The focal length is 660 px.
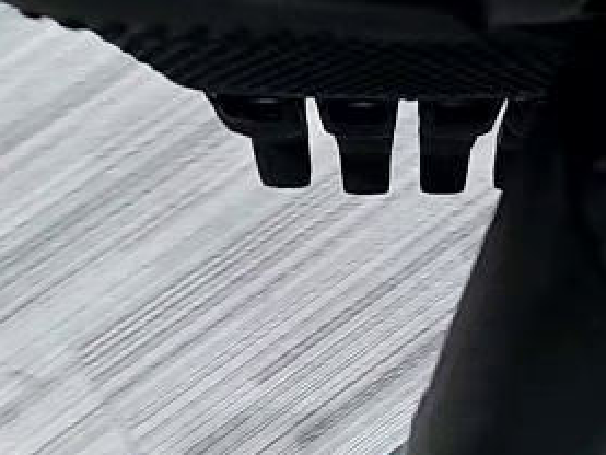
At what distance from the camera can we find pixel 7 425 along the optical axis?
0.640 meters

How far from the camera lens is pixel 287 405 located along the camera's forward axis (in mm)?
574

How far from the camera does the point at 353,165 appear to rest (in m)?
0.160

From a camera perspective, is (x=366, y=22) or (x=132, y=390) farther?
(x=132, y=390)

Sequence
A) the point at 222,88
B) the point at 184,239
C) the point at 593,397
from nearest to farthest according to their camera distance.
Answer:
1. the point at 593,397
2. the point at 222,88
3. the point at 184,239

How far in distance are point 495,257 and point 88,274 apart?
63.6 cm

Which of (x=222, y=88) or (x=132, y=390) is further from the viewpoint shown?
(x=132, y=390)

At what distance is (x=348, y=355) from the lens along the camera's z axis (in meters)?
0.574

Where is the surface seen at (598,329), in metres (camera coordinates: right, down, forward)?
(0.024, 0.008, 0.051)

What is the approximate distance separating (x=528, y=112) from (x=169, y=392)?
575 mm

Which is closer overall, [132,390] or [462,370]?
[462,370]

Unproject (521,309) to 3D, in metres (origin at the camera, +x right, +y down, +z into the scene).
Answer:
(0.020, 0.007, 0.057)

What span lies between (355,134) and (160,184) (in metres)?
0.556

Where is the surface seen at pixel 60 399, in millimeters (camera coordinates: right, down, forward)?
(-215, 157, 632)

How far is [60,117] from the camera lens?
0.723 metres

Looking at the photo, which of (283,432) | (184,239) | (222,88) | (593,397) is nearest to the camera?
(593,397)

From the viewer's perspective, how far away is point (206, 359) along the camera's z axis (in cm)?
60.5

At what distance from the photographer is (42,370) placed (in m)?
0.643

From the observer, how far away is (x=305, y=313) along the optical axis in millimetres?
596

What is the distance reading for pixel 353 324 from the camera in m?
0.582

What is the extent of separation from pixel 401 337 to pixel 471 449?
511 mm

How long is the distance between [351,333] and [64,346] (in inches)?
10.39
